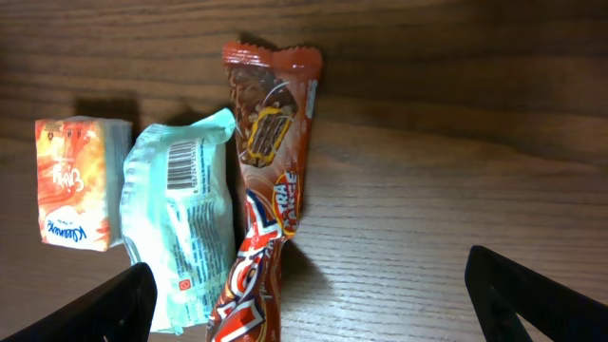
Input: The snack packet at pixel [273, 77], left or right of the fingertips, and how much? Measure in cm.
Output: 1.4 cm left
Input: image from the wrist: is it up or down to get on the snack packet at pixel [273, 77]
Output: Up
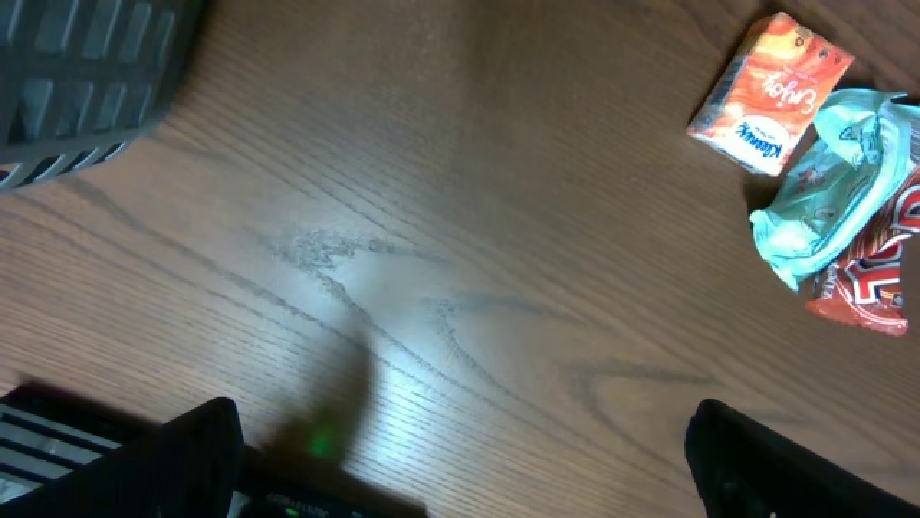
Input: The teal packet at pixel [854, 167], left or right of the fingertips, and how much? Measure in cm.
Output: 22.7 cm right
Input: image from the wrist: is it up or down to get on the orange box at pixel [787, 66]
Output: Up
